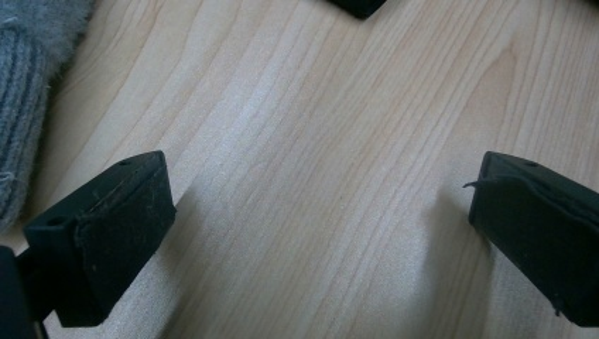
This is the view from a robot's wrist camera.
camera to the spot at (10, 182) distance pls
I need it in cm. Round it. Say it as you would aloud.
nine centimetres
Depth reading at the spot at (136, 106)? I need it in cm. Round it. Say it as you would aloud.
eleven centimetres
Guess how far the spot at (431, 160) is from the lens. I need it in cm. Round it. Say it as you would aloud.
ten centimetres
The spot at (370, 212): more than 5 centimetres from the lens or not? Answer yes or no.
yes
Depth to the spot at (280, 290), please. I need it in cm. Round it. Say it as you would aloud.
nine centimetres
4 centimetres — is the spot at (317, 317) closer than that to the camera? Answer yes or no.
no
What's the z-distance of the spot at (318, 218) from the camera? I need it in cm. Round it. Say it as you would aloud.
ten centimetres
